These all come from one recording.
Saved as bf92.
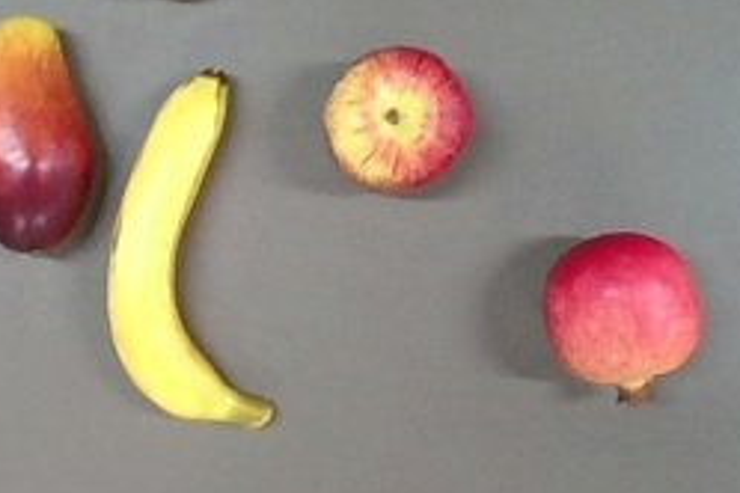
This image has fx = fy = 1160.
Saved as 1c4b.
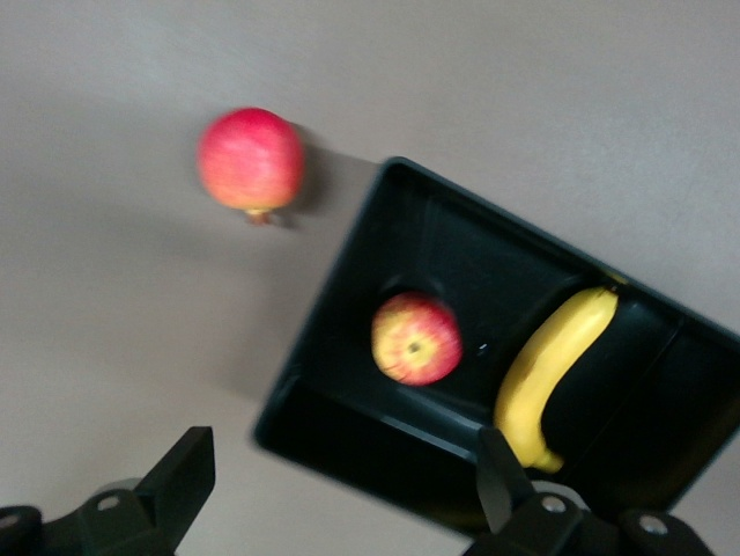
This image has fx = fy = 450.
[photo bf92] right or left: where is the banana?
left
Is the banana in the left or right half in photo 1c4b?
right
